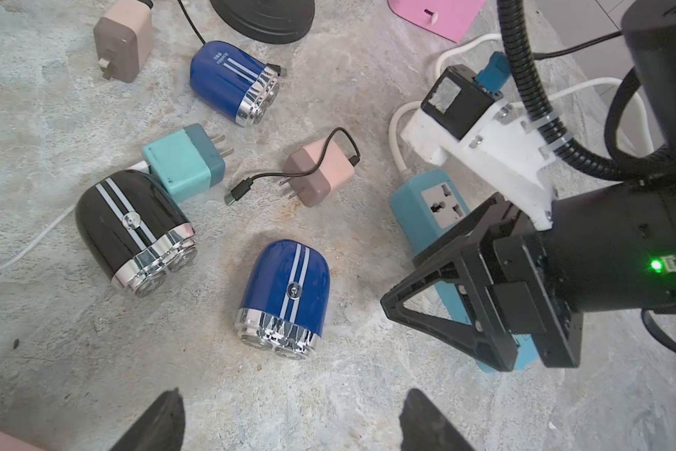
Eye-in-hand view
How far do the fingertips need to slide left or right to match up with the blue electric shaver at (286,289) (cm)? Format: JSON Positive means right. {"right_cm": -0.4}
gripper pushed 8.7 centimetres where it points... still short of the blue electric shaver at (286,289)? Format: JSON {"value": true}
